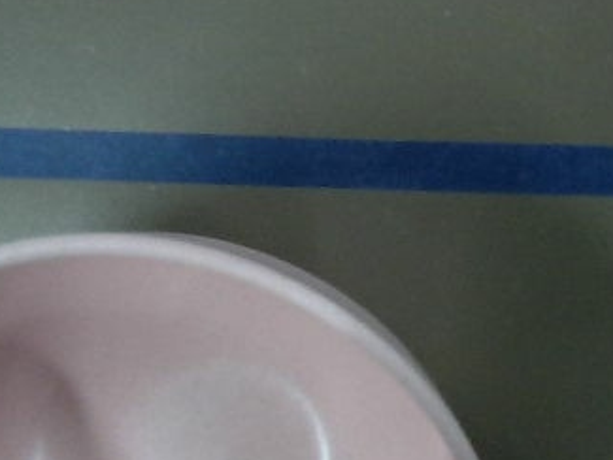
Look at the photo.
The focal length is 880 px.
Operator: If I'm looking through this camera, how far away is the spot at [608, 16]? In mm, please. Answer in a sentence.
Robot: The camera sees the spot at [608, 16] at a depth of 166 mm.
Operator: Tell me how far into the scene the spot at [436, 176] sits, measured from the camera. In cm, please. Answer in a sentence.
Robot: The camera sees the spot at [436, 176] at a depth of 17.6 cm.
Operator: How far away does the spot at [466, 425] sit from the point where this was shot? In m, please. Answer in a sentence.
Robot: The spot at [466, 425] is at a depth of 0.186 m.
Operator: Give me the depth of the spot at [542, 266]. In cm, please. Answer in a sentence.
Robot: The distance between the lens and the spot at [542, 266] is 17.7 cm.
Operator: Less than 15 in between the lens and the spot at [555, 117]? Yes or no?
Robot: Yes.
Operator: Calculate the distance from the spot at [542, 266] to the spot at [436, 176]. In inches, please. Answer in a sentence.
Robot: The distance separating the spot at [542, 266] and the spot at [436, 176] is roughly 1.1 in.
